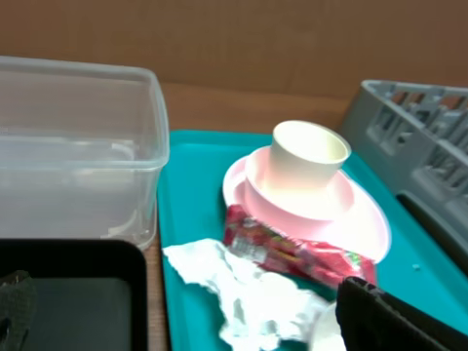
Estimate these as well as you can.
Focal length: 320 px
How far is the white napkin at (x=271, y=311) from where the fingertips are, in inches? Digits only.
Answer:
7.2
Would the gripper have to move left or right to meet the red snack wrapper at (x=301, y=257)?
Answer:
right
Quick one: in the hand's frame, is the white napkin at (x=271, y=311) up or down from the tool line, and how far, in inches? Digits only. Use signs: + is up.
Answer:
-5.3
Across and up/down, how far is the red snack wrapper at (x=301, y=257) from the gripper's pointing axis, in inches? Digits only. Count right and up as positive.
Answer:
(3.9, -4.3)
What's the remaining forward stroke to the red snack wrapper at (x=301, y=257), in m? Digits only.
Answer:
0.143
